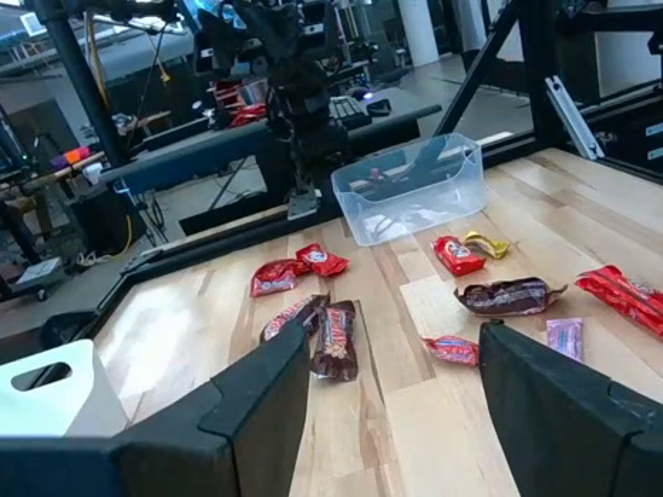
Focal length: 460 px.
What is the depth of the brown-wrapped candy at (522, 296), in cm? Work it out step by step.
Actual size: about 8.0 cm
Edges: (460, 301), (561, 293)
Apparent size = sqrt((561 - 460)^2 + (301 - 293)^2) = 101 px
Distance from the camera = focal length * actual size / apparent size = 460 * 8.0 / 101 = 36.4 cm
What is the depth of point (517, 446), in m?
0.086
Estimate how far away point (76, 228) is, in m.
4.837
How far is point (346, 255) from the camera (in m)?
0.602
